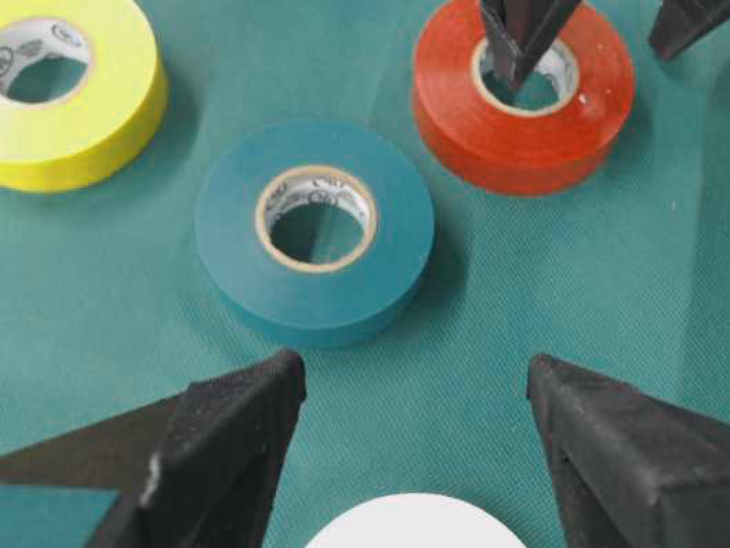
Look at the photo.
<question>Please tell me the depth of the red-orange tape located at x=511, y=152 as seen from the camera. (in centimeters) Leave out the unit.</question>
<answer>28.4</answer>
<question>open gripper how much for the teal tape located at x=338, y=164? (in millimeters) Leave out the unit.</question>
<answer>73</answer>
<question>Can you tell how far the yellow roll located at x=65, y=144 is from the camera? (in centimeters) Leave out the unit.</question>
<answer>27.2</answer>
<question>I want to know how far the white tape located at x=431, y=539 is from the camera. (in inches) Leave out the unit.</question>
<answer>9.5</answer>
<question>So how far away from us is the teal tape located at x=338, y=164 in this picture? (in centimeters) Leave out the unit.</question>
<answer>27.8</answer>
